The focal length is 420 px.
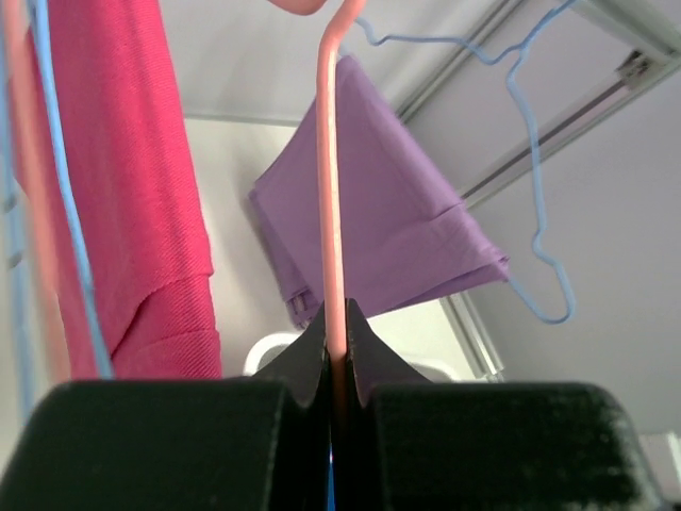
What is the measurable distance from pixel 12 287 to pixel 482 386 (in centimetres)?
55.5

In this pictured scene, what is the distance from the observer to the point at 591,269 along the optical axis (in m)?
0.710

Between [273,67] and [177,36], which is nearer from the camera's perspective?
[177,36]

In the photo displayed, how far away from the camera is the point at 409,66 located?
32.93 inches

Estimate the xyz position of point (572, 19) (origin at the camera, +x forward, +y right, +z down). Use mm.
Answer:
(679, 378, -395)

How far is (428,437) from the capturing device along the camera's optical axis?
0.032 m

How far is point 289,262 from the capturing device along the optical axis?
60.5 cm

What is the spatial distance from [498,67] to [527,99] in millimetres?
92

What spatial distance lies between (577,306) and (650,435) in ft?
1.708

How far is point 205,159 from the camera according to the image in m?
0.661

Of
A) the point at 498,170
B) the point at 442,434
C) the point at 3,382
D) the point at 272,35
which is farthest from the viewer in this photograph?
the point at 498,170

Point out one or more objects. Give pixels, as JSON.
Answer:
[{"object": "salmon hanger", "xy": [331, 192]}]

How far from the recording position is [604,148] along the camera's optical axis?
2.170 feet

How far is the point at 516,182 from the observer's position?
78.3 centimetres

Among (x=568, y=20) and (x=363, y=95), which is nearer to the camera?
(x=363, y=95)

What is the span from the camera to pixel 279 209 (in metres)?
0.577

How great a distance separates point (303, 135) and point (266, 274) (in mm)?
218

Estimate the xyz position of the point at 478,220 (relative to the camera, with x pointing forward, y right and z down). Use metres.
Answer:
(0.858, 0.277, -0.079)
